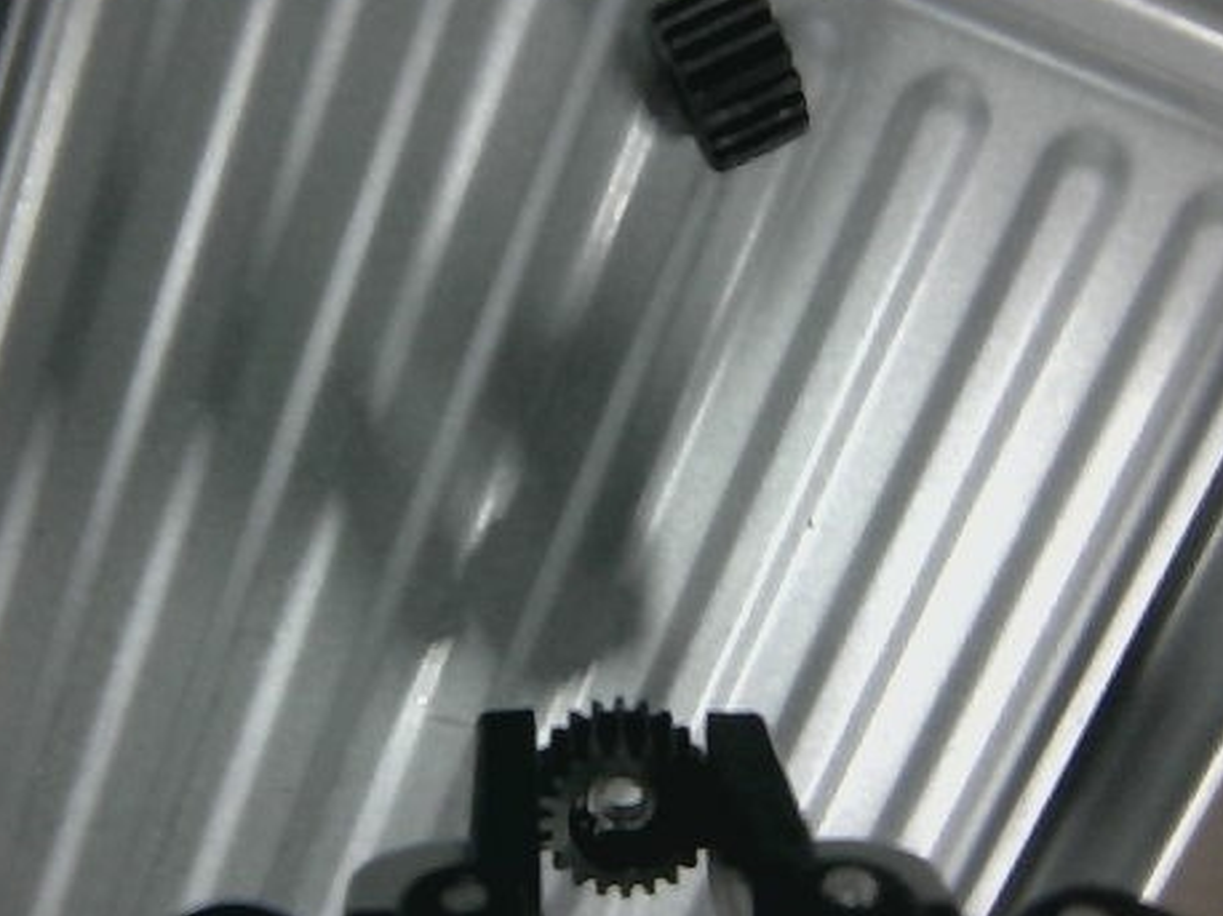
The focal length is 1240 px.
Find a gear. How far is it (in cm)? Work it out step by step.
Location: (620, 765)
Edges: (619, 701), (619, 890)
Apparent size = 890 - 701 = 189 px
True size: about 2.1 cm
Depth = focal length * true size / apparent size = 1240 * 2.1 / 189 = 13.8 cm
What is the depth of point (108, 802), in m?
0.179
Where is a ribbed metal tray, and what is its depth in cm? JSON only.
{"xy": [276, 369], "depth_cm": 16.5}
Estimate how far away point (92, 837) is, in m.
0.180
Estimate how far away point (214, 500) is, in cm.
16.9
